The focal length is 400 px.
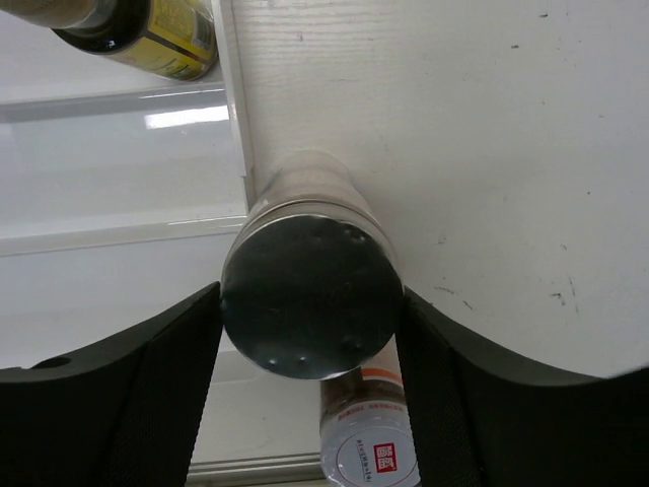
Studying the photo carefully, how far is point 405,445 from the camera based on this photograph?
0.21 meters

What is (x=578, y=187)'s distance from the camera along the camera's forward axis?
0.867 ft

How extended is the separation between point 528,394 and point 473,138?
23.0 centimetres

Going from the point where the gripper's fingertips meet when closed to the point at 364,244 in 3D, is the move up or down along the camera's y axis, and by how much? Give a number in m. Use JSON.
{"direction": "up", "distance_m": 0.018}

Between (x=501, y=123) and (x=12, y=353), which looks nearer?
(x=501, y=123)

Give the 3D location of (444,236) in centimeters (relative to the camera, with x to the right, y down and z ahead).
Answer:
(8.2, -0.9, 27.3)

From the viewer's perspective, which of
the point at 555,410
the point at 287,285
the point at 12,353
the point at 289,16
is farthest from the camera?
the point at 12,353

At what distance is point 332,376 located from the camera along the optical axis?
0.13 meters

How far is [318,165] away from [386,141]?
4.7 cm

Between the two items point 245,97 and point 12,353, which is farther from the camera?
point 12,353

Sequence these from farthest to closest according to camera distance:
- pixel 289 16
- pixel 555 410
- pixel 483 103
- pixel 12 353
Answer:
pixel 12 353
pixel 483 103
pixel 289 16
pixel 555 410

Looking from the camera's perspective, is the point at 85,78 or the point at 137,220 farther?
the point at 137,220

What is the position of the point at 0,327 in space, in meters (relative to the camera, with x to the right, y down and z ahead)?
(-0.229, 0.055, 0.278)

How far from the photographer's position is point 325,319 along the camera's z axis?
121 mm

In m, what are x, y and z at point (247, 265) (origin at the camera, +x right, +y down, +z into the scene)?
(-0.022, 0.005, 0.116)

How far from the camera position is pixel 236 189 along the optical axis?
25.3cm

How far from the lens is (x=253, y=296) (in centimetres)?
11.9

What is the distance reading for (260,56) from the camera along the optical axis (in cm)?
23.0

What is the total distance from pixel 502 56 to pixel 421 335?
205 millimetres

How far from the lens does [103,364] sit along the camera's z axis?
0.07 meters

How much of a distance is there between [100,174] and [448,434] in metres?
0.25

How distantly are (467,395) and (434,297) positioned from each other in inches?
8.80

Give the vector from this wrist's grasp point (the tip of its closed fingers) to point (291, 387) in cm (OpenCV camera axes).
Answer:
(-2.0, 9.1, 16.1)

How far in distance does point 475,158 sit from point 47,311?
0.31 meters

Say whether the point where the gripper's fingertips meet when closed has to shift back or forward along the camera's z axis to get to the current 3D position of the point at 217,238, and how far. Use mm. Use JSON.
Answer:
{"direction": "forward", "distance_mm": 114}

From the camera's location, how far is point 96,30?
11.9cm

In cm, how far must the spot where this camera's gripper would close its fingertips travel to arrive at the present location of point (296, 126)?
13.3
